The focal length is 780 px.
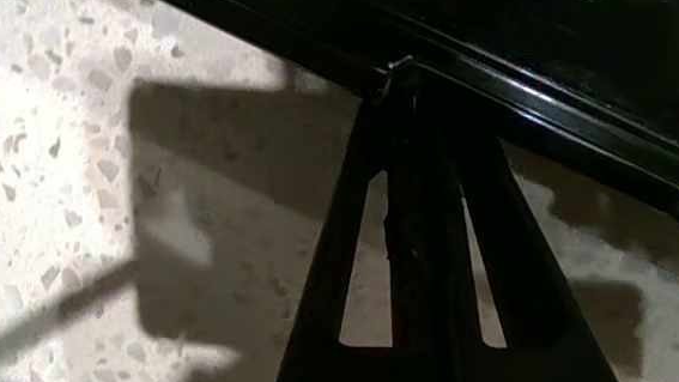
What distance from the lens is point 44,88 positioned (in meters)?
0.156

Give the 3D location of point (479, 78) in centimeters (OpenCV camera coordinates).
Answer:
(2.5, -2.0, 13.7)

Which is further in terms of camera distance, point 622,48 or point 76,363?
point 76,363

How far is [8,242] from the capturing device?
0.549 feet

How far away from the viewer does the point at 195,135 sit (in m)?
0.154

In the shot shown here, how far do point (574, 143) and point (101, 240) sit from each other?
0.097m

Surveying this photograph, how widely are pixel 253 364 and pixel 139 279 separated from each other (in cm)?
3.0

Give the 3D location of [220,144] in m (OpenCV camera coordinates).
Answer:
(-0.023, -0.009, 0.154)

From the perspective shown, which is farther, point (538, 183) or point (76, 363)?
point (76, 363)

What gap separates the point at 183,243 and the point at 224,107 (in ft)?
0.099

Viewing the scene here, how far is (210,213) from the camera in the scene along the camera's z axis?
0.158 metres

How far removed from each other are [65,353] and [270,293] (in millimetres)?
49

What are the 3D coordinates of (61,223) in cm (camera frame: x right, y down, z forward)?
(-5.8, 0.7, 16.4)

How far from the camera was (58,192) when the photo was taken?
0.162 meters

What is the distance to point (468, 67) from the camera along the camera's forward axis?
0.453 feet

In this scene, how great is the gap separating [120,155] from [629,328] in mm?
107

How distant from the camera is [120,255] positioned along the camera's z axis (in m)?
0.164

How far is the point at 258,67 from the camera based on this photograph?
0.148 m

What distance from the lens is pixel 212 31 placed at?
14.8 cm

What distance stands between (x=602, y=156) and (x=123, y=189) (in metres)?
0.093
